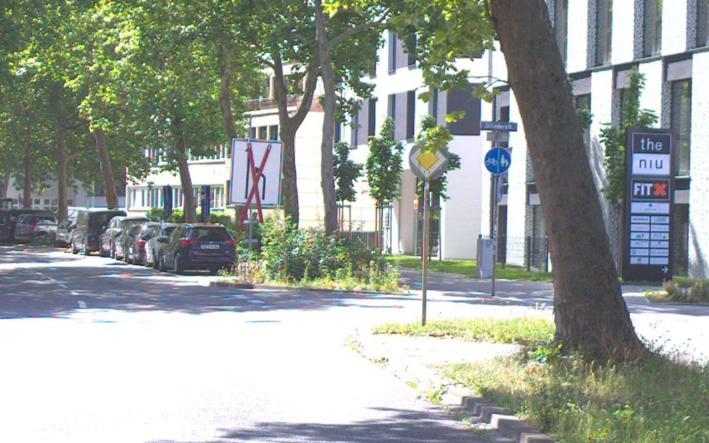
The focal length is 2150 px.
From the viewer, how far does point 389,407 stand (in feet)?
60.6

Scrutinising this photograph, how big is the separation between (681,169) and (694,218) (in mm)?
10128

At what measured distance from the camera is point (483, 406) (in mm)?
18477

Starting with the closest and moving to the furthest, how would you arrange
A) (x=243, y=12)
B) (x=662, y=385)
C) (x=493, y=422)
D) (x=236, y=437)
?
1. (x=236, y=437)
2. (x=493, y=422)
3. (x=662, y=385)
4. (x=243, y=12)

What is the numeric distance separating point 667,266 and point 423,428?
37304 mm

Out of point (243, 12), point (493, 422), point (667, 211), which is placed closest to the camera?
point (493, 422)

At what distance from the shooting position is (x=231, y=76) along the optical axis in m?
78.8

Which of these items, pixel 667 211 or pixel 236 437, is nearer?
pixel 236 437

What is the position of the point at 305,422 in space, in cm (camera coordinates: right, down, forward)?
(-39, 159, 1710)

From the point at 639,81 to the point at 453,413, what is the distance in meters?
49.5

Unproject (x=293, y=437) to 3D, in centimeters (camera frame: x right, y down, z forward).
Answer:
(-45, 159, 1601)

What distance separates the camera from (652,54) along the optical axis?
65.3 metres

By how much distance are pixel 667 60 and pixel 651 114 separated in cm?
798

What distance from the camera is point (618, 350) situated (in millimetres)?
20612

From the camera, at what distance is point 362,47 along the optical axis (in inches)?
2311

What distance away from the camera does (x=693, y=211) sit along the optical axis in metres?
63.1

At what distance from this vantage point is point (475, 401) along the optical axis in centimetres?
1911

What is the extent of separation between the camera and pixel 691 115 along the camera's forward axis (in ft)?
207

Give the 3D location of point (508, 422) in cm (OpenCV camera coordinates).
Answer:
(122, 158, 1707)

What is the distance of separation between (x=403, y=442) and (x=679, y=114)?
4183 cm

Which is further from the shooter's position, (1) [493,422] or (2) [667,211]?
(2) [667,211]

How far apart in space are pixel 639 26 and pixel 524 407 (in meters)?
50.0
